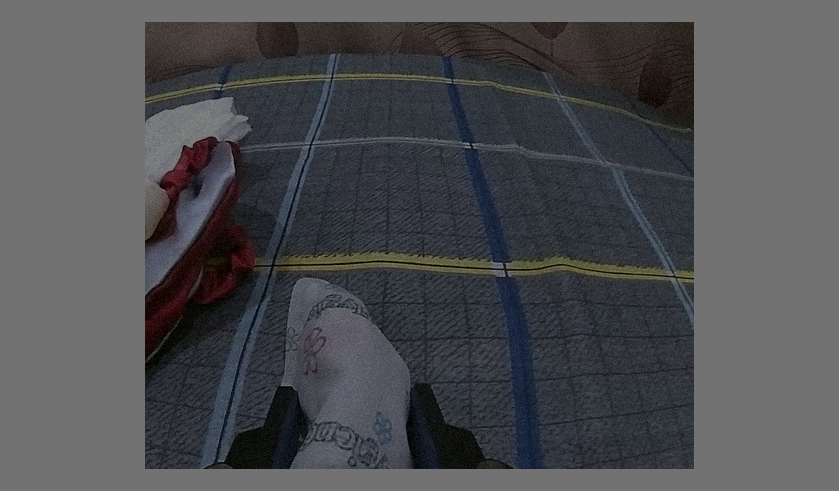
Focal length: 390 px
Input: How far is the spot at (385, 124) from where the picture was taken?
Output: Around 268 mm.
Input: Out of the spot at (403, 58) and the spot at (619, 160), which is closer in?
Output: The spot at (619, 160).
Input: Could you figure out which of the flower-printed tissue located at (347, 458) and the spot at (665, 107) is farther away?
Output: The spot at (665, 107).
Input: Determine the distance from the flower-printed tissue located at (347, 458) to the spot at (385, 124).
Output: Around 235 mm.
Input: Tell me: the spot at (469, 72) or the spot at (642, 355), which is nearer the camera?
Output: The spot at (642, 355).
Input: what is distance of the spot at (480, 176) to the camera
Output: Around 228 mm.
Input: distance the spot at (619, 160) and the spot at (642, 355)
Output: Around 177 mm.
